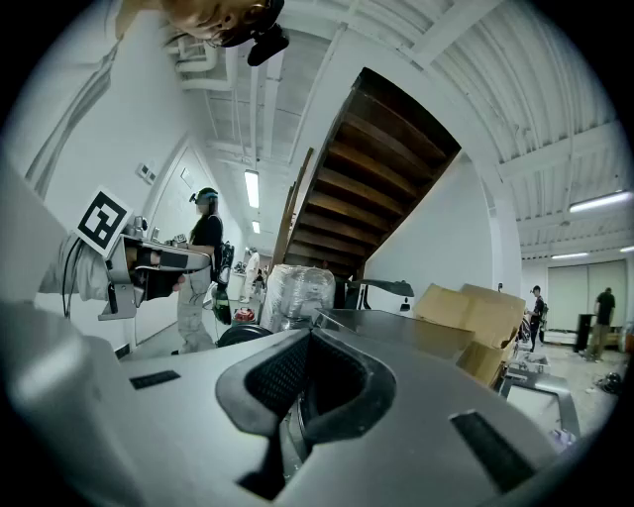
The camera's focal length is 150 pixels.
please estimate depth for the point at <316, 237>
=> about 2.01 m
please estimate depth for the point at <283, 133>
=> about 1.31 m
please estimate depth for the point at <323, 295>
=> about 1.22 m
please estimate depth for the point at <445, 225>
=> about 1.22 m
